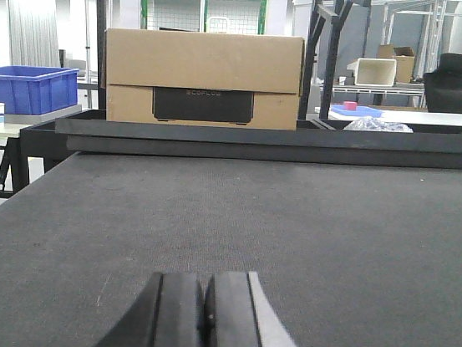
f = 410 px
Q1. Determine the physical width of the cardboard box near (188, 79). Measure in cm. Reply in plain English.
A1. The cardboard box near (188, 79) has a width of 20.3 cm.

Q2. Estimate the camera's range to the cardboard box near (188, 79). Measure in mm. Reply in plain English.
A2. Along the camera's viewing axis, the cardboard box near (188, 79) is 943 mm out.

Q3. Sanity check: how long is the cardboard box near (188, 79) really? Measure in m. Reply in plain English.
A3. The longest visible dimension of the cardboard box near (188, 79) is 0.446 m.

